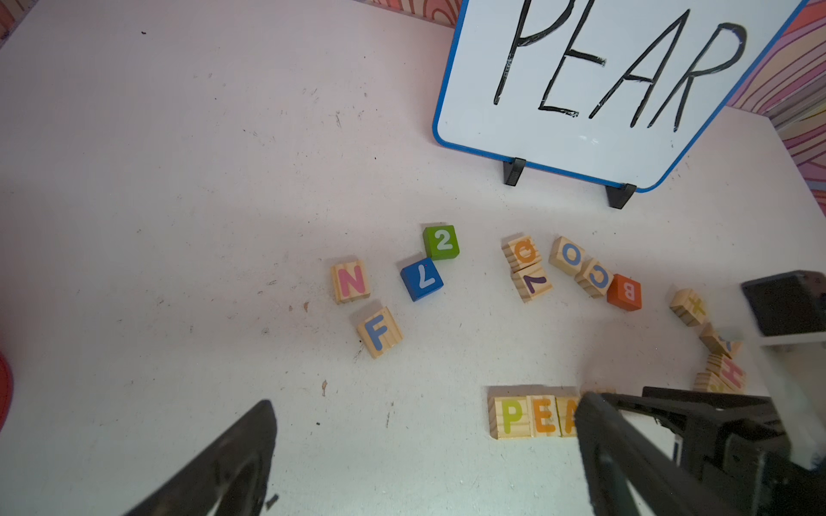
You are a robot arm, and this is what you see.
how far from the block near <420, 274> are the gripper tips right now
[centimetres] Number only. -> 17.2
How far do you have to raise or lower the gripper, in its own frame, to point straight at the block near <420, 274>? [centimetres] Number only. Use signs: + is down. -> 4.8
